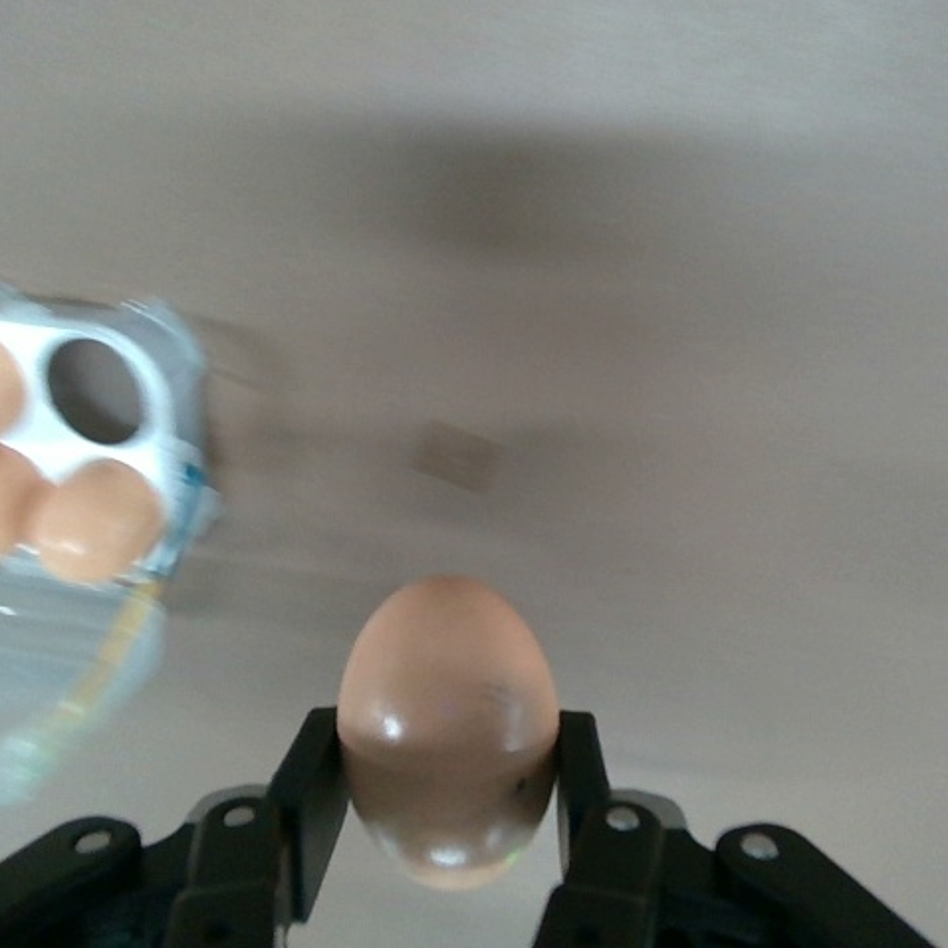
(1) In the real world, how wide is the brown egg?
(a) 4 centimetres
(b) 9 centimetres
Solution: a
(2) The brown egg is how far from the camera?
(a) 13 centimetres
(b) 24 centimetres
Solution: a
